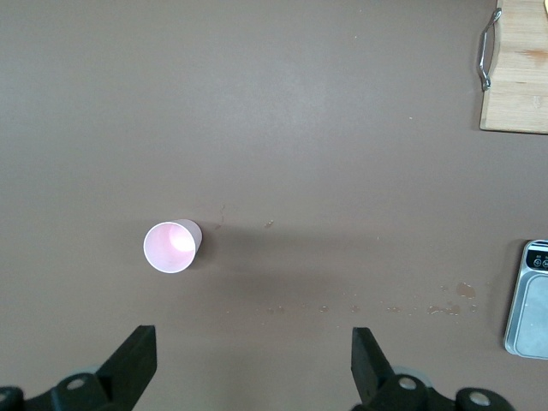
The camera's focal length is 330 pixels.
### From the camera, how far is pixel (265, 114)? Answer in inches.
roughly 21.0 inches

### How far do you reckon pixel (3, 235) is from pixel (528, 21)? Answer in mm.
roughly 918 millimeters

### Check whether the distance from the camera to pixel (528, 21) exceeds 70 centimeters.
no

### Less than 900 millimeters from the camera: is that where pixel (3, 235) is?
yes

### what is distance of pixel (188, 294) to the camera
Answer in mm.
roughly 583 millimeters

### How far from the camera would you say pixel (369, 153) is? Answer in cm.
roughly 54.0 centimeters

